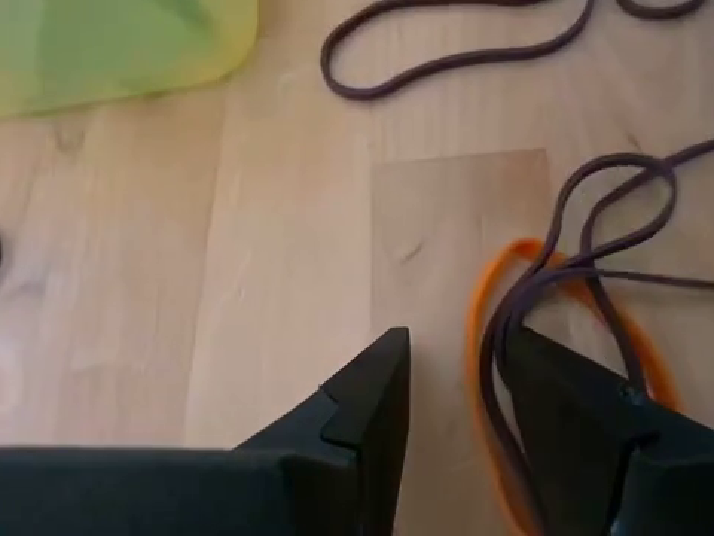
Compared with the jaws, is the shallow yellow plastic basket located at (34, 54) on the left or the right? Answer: left
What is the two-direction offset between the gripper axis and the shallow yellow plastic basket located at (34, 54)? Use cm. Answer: left 11.6, up 6.7
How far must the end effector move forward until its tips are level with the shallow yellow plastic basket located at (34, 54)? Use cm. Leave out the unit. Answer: 4.8
